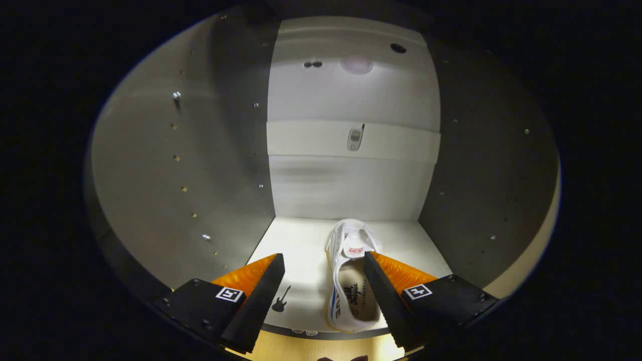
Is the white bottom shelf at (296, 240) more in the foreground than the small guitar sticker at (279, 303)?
Nope.
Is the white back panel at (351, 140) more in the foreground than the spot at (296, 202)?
Yep.
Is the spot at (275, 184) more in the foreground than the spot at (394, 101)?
Nope.
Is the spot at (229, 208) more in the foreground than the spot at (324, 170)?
Yep.
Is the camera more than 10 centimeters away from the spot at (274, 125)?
Yep.
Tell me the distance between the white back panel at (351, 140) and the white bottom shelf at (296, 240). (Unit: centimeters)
24.2 centimeters.
